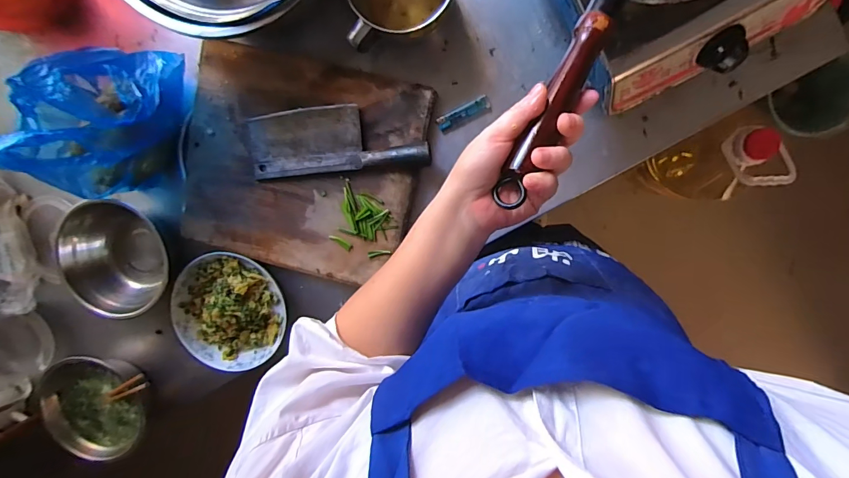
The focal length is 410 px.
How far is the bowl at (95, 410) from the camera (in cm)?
69.9
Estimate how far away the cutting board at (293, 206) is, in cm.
61.4
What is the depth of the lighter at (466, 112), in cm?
59.6
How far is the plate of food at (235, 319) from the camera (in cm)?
65.6
